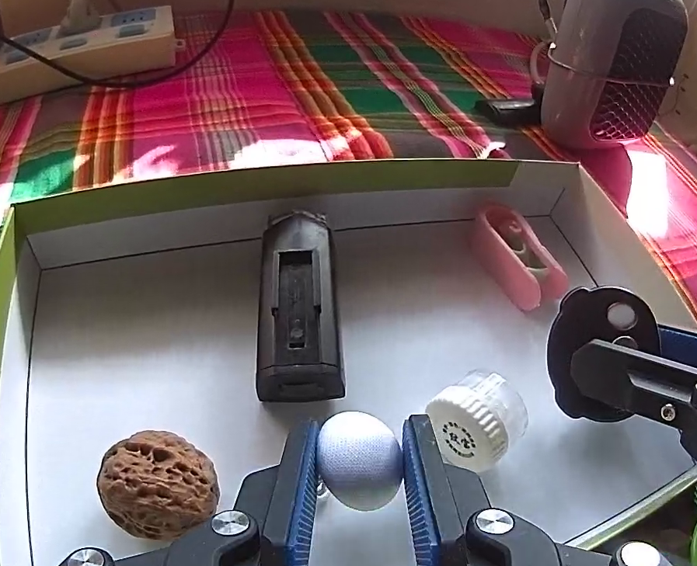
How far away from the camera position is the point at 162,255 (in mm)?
174

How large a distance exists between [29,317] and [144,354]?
48mm

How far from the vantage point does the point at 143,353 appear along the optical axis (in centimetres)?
14.7

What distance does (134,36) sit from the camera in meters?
0.263

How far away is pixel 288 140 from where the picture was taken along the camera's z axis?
0.785 ft

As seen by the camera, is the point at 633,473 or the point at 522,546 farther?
the point at 633,473

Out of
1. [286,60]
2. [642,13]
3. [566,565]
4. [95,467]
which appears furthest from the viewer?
[286,60]

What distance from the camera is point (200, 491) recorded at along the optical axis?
10.4 centimetres

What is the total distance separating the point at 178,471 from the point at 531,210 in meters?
0.193

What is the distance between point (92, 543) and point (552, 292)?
18.7 cm

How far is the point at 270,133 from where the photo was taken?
0.804 feet

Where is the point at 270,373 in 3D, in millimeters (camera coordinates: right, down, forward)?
(-22, 25, 132)

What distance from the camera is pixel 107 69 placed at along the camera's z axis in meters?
0.264

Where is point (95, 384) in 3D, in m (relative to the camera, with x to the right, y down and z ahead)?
(-0.082, 0.032, 0.137)

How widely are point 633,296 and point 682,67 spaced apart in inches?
25.59

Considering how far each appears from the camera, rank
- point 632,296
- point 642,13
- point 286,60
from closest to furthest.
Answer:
point 632,296 → point 642,13 → point 286,60

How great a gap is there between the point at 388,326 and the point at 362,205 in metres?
0.051

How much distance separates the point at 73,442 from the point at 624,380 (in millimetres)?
168

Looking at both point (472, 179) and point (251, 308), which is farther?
point (472, 179)

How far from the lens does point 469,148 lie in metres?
0.259

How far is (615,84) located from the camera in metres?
0.240

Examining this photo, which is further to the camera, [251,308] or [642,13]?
[642,13]

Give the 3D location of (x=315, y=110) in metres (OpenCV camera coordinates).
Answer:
(-0.019, -0.101, 0.268)
